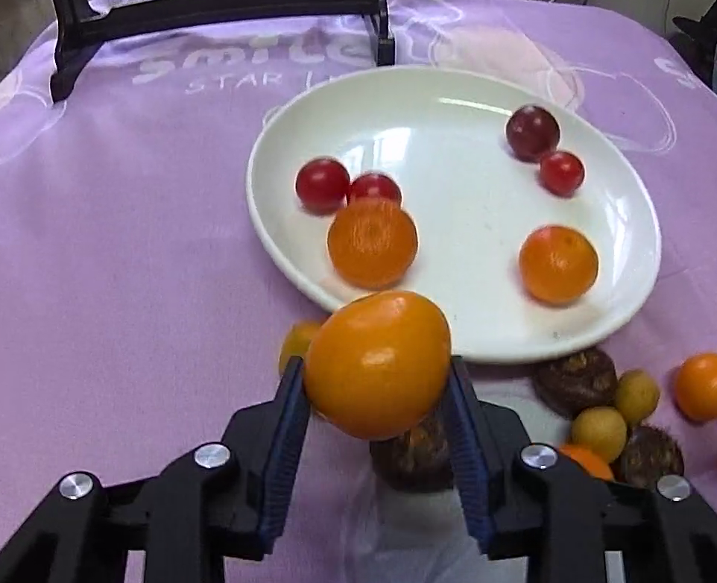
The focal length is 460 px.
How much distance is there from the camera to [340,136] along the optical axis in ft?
1.00

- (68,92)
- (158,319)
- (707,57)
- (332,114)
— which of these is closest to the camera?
(158,319)

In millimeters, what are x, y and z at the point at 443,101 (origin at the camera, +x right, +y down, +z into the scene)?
(66, -147, 331)

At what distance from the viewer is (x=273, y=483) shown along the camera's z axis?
0.08 m

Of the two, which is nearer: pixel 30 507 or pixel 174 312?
pixel 30 507

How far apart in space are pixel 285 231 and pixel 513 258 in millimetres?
131

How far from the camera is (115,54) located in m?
0.42

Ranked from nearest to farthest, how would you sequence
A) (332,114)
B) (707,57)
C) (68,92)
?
1. (332,114)
2. (68,92)
3. (707,57)

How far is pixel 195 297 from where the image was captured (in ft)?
0.78

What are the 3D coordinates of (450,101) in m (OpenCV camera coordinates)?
(0.072, -0.148, 0.331)

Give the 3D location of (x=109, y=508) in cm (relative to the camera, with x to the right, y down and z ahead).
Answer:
(-4.8, 4.2, 7.2)

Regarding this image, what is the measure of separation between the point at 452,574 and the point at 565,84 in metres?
0.42

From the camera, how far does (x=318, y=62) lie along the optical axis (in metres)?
0.39

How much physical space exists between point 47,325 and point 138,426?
0.09 meters

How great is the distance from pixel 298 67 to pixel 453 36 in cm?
17.6

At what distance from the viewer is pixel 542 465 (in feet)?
0.25

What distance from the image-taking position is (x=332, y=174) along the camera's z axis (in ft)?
0.82

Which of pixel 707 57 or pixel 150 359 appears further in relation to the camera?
pixel 707 57

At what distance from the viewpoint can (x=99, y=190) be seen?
0.924 ft

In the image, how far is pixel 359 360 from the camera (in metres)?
0.10

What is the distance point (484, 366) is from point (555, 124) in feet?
0.61

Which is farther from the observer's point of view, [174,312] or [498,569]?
[174,312]

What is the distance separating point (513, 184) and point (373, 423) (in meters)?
0.24
